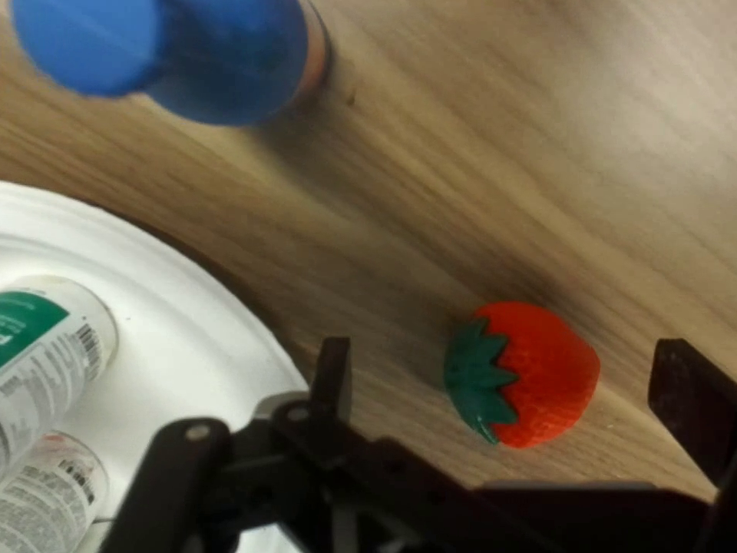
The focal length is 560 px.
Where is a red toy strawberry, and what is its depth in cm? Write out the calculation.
Position in the image: (548, 368)
Edge pixels: (463, 325), (572, 426)
Span in pixels = sqrt((572 - 463)^2 + (426 - 325)^2) = 149 px
Real span: about 4.4 cm
Depth = focal length * real span / span in pixels = 560 * 4.4 / 149 = 16.5 cm
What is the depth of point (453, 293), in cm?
19.3
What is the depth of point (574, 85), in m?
0.169
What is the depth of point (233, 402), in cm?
20.4
